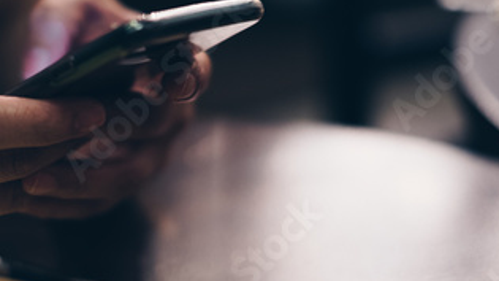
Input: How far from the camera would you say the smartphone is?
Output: 41.5 cm or so.
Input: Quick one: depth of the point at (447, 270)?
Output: Somewhere near 48.9 cm.
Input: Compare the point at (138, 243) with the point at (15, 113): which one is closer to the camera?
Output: Pretty sure it's the point at (15, 113).
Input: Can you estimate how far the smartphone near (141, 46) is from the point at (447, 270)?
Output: roughly 17.6 cm
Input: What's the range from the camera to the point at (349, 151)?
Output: About 61.2 cm.
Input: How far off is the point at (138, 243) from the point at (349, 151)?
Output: That's roughly 14.5 cm.
